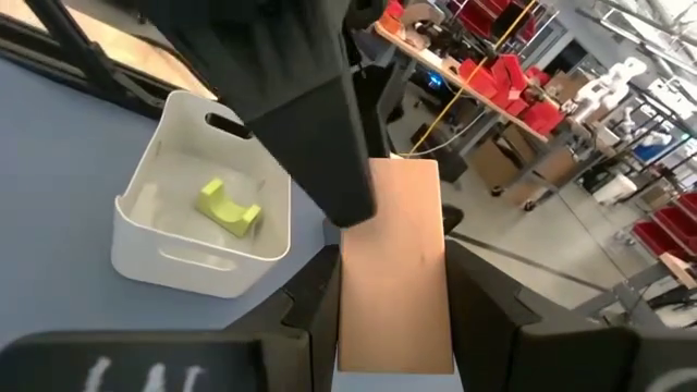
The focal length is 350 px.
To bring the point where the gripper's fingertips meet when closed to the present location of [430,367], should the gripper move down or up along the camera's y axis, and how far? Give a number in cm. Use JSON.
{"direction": "down", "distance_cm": 2.5}

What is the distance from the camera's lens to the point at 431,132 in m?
3.26

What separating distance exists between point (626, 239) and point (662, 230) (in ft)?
1.26

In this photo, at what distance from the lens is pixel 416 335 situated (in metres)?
0.09

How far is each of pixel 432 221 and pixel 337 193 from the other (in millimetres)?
31

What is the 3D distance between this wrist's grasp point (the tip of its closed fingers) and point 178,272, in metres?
0.24

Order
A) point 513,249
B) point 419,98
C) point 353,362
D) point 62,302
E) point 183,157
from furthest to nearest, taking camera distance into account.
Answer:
point 419,98 → point 513,249 → point 183,157 → point 62,302 → point 353,362

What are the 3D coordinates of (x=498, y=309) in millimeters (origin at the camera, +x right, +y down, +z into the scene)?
(28, 21, 65)

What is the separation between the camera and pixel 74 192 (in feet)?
1.03

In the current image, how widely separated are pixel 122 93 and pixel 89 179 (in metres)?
0.12

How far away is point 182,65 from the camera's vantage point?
52.7 cm

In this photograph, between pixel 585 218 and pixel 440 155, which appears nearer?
pixel 440 155

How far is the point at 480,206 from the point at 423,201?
3303 millimetres

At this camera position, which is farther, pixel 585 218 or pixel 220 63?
pixel 585 218

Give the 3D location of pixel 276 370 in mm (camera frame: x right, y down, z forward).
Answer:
(-9, 22, 45)

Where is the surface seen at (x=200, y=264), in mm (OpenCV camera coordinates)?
(-119, 52, 283)

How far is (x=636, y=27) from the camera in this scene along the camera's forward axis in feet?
12.73

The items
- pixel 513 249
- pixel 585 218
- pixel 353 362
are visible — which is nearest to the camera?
pixel 353 362

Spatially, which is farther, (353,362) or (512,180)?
(512,180)

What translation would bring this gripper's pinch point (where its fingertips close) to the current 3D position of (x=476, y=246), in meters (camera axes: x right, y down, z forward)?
(0.929, 0.334, 2.491)

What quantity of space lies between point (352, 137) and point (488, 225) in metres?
3.13

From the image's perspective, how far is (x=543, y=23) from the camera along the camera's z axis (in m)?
4.13

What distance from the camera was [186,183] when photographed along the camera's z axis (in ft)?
1.30

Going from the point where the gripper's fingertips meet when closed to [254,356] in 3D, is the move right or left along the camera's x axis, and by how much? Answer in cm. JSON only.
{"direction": "left", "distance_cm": 2.1}

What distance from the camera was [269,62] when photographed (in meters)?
0.10

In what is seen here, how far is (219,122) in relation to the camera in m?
0.42

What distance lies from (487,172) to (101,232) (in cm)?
378.6
